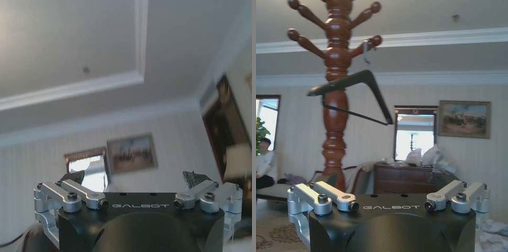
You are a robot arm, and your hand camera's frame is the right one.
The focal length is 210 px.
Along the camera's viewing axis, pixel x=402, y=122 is 361.2 centimetres out.
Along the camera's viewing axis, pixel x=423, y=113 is 356.8 centimetres out.
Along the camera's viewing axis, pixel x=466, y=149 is 341.9 centimetres out.
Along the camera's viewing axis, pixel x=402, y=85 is 373.6 centimetres out.
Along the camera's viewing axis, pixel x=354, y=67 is 355.1 centimetres out.
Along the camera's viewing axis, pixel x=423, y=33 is 269.7 centimetres out.
